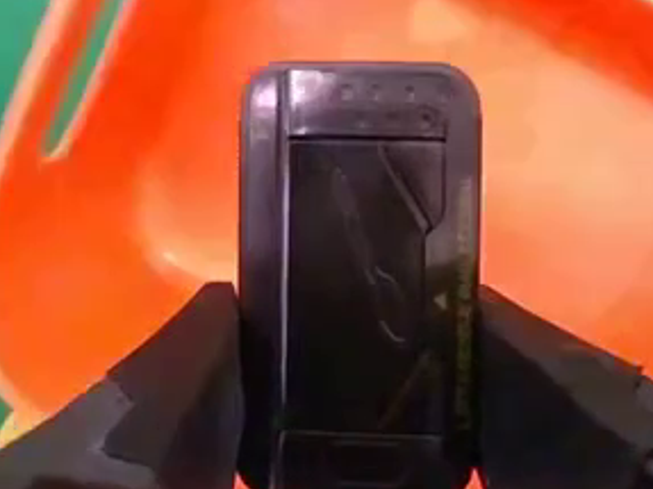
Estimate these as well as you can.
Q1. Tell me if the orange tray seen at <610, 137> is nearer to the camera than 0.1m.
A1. No

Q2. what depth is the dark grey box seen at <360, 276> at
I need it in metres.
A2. 0.092m

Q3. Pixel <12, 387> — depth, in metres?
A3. 0.155m

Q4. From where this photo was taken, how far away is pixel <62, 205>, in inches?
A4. 6.9in

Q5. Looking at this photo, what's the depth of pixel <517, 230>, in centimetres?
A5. 22.1cm

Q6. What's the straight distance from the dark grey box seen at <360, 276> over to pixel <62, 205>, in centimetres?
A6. 10.8cm

